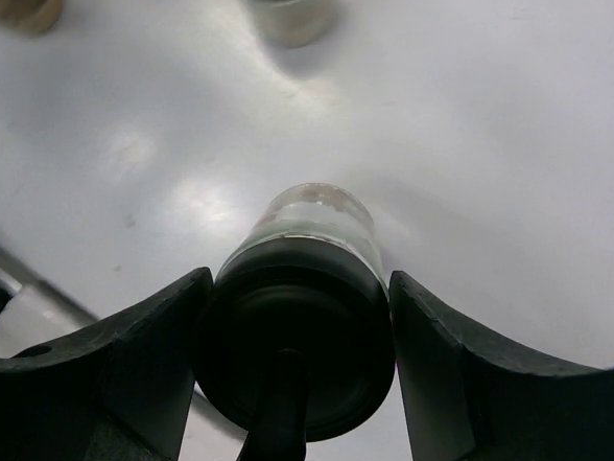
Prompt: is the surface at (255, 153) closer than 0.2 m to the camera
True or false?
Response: False.

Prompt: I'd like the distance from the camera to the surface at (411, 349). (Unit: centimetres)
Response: Its depth is about 11.1 cm.

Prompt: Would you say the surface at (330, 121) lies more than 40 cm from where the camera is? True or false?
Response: False.

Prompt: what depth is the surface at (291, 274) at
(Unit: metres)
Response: Maybe 0.108 m.

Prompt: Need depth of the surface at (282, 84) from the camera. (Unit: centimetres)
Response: It's 30.5 cm away.

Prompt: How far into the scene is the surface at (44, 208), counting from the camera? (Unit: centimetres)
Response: Somewhere near 33.1 cm.

